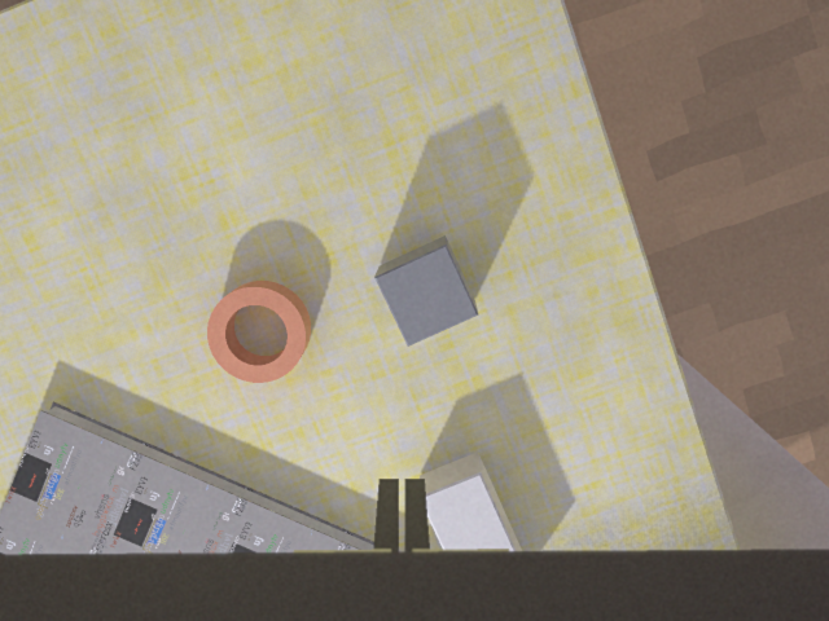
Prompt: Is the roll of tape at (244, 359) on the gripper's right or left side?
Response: left

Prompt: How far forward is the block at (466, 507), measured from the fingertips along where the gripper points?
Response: approx. 263 mm

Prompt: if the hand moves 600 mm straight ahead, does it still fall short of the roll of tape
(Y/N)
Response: N

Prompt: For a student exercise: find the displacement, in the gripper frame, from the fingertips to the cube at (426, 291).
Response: right by 12 mm, up by 9 mm, forward by 250 mm

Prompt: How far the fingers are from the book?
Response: approx. 337 mm

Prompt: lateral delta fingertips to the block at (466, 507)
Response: right by 33 mm

